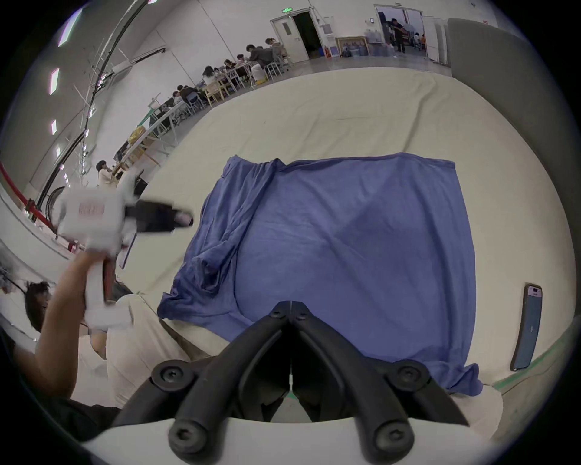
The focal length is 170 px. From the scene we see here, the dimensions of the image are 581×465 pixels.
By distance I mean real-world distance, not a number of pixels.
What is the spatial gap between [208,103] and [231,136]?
6.12 meters

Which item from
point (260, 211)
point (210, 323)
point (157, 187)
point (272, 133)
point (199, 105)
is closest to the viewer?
point (210, 323)

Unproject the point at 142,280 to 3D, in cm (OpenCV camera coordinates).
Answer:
(-45.0, 14.6, 38.5)

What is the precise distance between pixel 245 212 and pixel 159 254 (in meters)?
0.31

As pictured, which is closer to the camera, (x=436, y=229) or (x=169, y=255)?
(x=436, y=229)

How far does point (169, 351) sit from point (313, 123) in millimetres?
708

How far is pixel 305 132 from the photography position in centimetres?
42.4

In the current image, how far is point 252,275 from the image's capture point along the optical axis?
0.27 metres

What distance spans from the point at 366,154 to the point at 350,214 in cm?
15.8

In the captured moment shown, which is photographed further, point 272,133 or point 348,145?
point 272,133

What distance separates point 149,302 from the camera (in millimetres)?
338

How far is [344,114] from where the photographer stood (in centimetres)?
41.8

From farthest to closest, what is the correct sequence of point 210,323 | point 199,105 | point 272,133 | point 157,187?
point 199,105 > point 157,187 > point 272,133 > point 210,323

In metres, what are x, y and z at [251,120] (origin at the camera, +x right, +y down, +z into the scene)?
(-0.165, -0.473, 0.614)

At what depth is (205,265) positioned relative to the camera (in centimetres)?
27.5

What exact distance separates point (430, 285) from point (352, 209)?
164 millimetres

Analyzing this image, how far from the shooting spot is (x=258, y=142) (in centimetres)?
48.0

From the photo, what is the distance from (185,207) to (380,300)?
533 millimetres

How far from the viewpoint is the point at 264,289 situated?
251 mm

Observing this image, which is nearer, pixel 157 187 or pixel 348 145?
pixel 348 145

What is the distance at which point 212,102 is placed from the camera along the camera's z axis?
433.4 cm

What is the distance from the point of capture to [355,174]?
295 millimetres

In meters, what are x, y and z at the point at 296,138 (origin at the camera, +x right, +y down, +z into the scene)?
(0.015, -0.256, 0.422)
